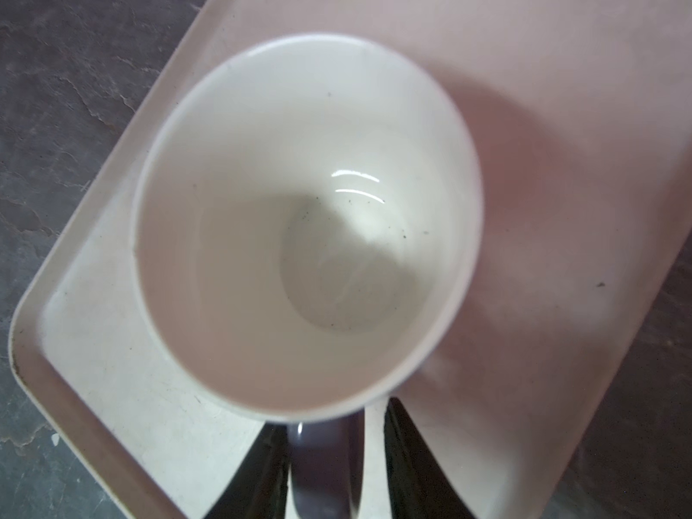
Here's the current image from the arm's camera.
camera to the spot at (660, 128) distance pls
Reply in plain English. From where the picture was taken, the spot at (660, 128) is about 5.4 inches away.
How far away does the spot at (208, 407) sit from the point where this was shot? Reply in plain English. Relative to the camera, the spot at (208, 407) sits at a depth of 6.0 inches.
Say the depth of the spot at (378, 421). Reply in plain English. Seen from the camera, the spot at (378, 421) lies at a depth of 5.4 inches.
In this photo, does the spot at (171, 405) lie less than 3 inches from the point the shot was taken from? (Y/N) N
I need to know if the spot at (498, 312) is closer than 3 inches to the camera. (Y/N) N
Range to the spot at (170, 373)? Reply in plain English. The depth at the spot at (170, 373) is 6.2 inches.
